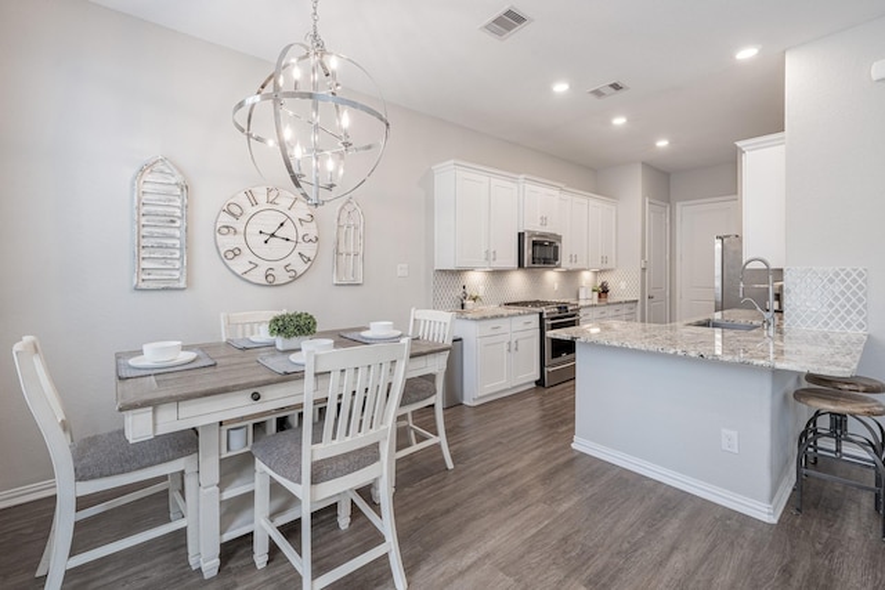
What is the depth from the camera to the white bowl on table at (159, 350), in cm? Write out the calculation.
Opposite edges: (142, 353), (181, 349)
Actual size across the view ≈ 18.2 cm
Size in pixels = √((181 - 142)² + (353 - 349)²) = 39 px
Focal length ≈ 420 px
Depth = focal length · actual size / size in pixels = 420 · 18.2 / 39 = 196.0 cm
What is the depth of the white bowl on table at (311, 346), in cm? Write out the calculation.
Opposite edges: (291, 362), (331, 339)
Actual size across the view ≈ 24.3 cm
Size in pixels = √((331 - 291)² + (362 - 339)²) = 46 px
Depth = focal length · actual size / size in pixels = 420 · 24.3 / 46 = 221.9 cm
